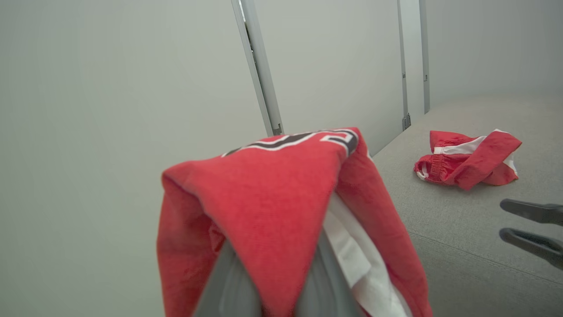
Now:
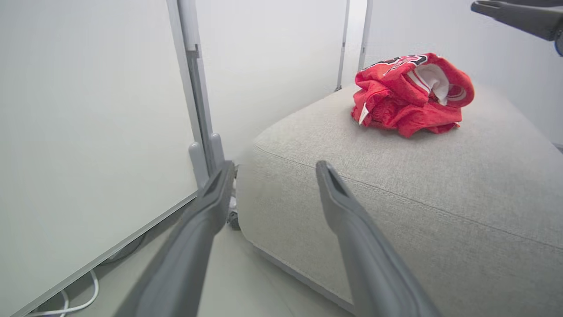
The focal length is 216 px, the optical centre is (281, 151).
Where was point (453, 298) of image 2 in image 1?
out of view
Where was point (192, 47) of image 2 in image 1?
[277, 126]
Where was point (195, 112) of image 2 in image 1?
hidden
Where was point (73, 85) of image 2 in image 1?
hidden
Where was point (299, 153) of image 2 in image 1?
hidden
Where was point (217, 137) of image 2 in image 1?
hidden
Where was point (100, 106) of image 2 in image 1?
hidden
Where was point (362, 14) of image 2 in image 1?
[418, 44]
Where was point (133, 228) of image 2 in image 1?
hidden
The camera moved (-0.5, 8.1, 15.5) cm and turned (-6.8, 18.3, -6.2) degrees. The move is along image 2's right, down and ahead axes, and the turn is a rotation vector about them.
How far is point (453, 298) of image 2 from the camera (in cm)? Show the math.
Same point in image 1: out of view, so can't triangulate
Estimated depth ~ 24.4 cm
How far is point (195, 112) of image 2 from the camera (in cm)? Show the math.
Same point in image 1: hidden, so can't triangulate
Estimated depth ~ 61.4 cm
